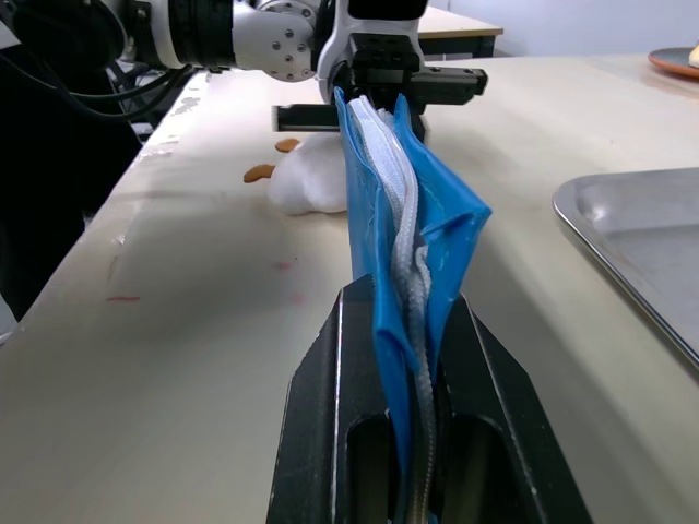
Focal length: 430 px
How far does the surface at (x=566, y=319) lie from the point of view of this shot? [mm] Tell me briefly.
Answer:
Around 194 millimetres.
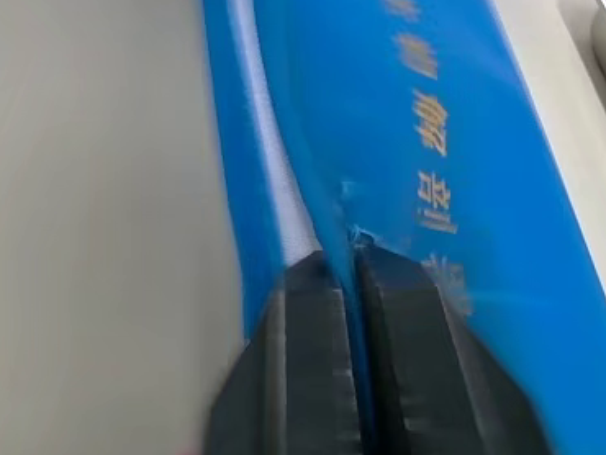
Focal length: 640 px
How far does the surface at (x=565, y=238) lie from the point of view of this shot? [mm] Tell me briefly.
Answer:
Around 137 millimetres.
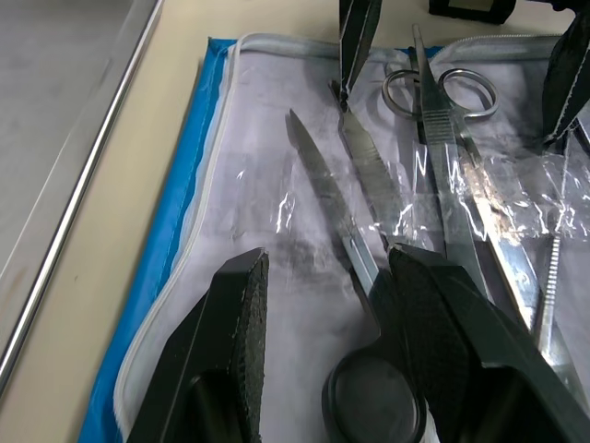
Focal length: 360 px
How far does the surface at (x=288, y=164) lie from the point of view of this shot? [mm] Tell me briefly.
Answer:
Around 132 millimetres.
